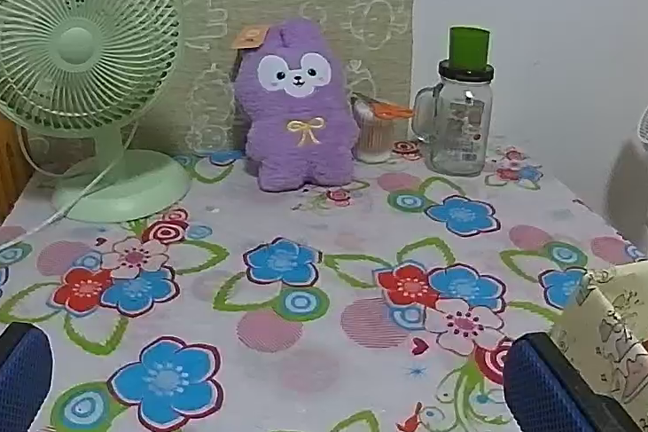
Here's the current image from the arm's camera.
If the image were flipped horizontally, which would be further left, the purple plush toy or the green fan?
The purple plush toy
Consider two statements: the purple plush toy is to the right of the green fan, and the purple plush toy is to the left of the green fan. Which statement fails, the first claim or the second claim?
The second claim
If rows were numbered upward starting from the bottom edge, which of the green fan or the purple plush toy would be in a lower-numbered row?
The purple plush toy
